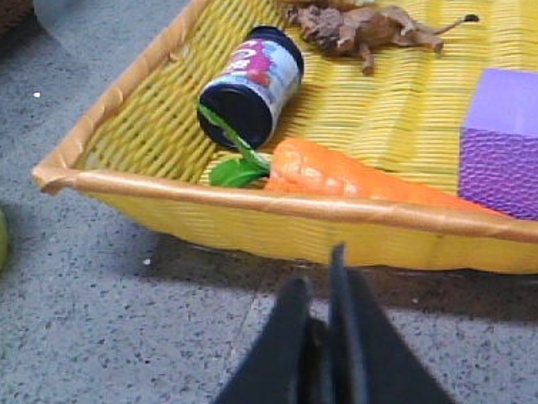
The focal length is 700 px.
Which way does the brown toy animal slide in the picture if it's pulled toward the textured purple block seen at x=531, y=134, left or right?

right

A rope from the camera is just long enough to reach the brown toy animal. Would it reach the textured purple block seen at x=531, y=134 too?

yes

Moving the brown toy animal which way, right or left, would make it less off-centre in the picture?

left

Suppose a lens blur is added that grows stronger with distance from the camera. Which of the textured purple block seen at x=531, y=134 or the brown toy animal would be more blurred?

the brown toy animal

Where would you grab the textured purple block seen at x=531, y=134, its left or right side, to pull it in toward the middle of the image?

left

